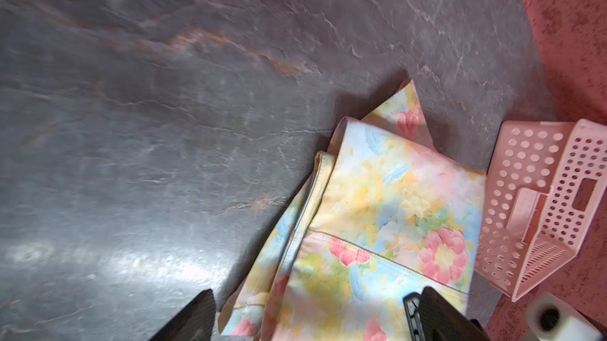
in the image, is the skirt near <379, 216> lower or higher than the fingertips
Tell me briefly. The skirt near <379, 216> is higher in the image.
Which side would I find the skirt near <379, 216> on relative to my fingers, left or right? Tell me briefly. Right, no doubt.
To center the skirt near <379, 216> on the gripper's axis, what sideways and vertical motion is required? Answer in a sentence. Go 56 mm to the right and 33 mm down.
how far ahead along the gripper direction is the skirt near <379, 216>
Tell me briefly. 97 mm along the approach axis.
